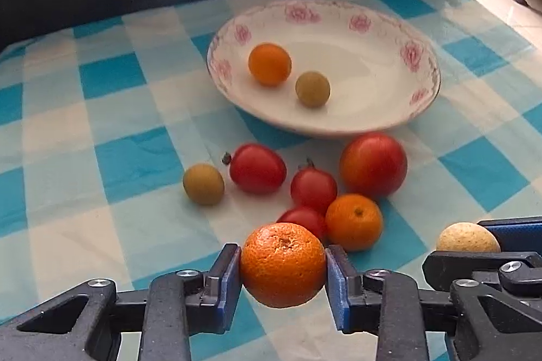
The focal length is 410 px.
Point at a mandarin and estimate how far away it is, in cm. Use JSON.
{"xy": [282, 266], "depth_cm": 13.2}
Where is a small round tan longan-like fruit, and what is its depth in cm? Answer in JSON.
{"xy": [461, 237], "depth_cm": 16.3}
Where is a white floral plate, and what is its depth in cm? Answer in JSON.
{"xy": [379, 65], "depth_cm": 34.3}
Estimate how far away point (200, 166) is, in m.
0.243
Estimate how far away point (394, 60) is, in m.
0.340
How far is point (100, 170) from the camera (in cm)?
25.7
